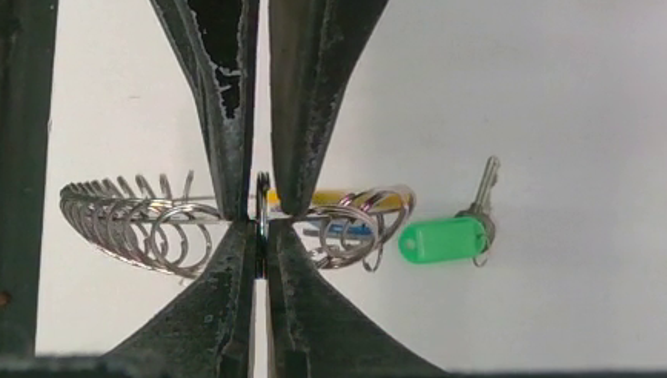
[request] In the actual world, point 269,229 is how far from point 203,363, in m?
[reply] approximately 0.06 metres
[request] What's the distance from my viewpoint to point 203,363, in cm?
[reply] approximately 7 centimetres
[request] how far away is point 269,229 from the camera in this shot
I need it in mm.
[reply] approximately 138 millimetres
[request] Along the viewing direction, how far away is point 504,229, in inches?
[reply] approximately 15 inches
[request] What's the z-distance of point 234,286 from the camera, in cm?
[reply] approximately 10 centimetres
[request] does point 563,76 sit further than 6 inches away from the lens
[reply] yes
